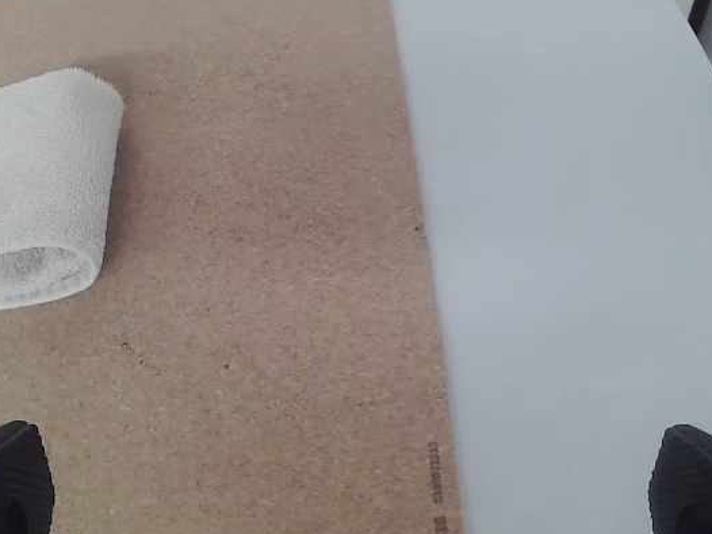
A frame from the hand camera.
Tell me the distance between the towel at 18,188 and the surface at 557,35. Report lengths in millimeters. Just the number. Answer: 284
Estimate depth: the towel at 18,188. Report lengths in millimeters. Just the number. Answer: 294
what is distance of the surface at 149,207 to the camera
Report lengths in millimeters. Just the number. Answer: 330
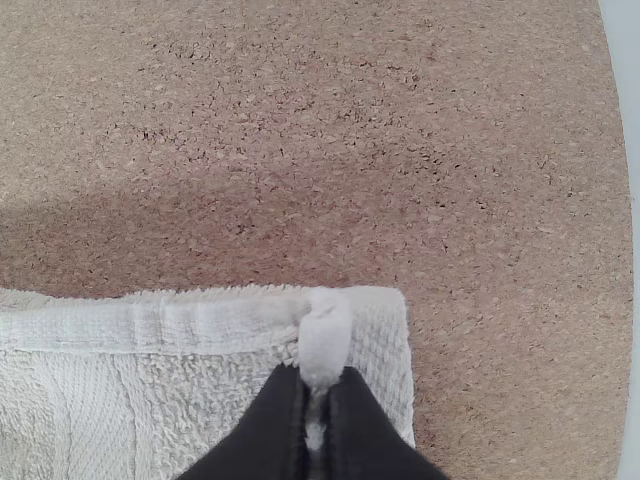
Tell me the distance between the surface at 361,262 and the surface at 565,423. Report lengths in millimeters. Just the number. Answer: 71
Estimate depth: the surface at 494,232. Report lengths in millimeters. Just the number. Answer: 131
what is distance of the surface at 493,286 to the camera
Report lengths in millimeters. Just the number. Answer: 130
